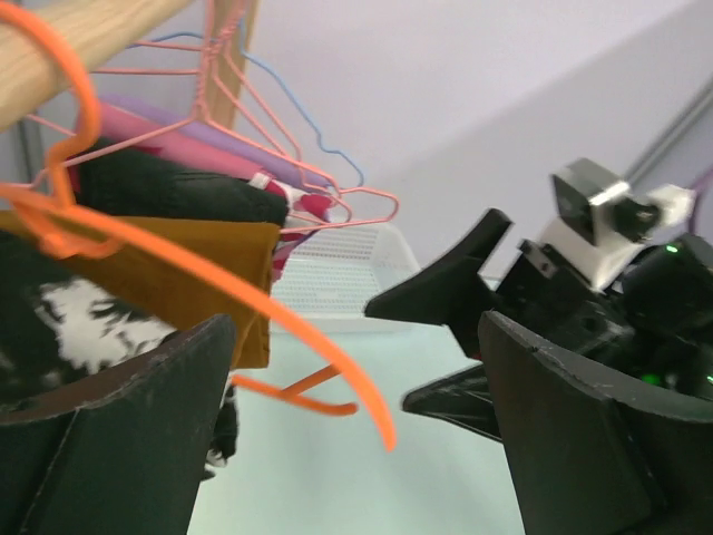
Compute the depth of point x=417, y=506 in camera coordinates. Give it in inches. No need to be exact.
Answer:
27 inches
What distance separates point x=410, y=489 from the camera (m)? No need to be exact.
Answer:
0.69 meters
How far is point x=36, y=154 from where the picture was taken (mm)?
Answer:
701 millimeters
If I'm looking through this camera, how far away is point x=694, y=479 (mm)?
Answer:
57 millimeters
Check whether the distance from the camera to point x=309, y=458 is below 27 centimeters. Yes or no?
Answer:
No
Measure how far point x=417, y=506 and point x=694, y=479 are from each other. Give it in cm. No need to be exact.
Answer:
71 centimeters
